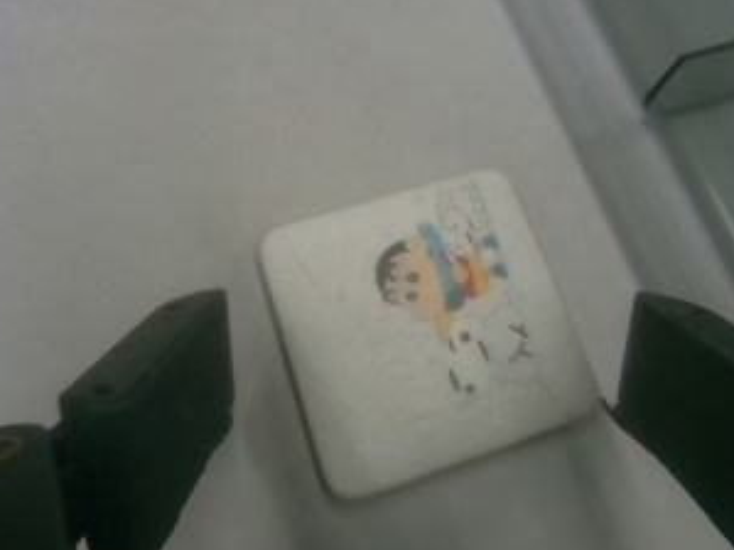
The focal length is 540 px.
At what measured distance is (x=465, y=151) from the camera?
128 mm

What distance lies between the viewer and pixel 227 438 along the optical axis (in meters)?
0.108

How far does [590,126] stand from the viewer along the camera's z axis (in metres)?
0.131

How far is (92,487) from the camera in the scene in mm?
60

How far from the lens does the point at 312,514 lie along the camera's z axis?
105mm

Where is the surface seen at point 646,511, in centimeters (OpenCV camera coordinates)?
(5.7, 4.8, 10.6)

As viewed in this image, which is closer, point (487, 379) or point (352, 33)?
point (487, 379)

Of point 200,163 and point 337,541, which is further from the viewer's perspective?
point 200,163

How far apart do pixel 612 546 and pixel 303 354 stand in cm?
7.3

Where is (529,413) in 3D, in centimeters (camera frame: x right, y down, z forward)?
(3.3, 2.8, 10.7)

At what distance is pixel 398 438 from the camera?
10.7 centimetres

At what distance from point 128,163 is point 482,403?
9.5 centimetres

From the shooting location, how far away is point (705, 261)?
0.122m

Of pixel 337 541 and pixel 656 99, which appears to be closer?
pixel 337 541

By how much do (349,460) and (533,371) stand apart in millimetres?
41

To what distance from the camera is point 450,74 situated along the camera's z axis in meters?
0.134

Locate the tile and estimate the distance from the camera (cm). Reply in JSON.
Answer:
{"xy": [425, 327], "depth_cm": 11.1}

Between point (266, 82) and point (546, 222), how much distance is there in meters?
0.075
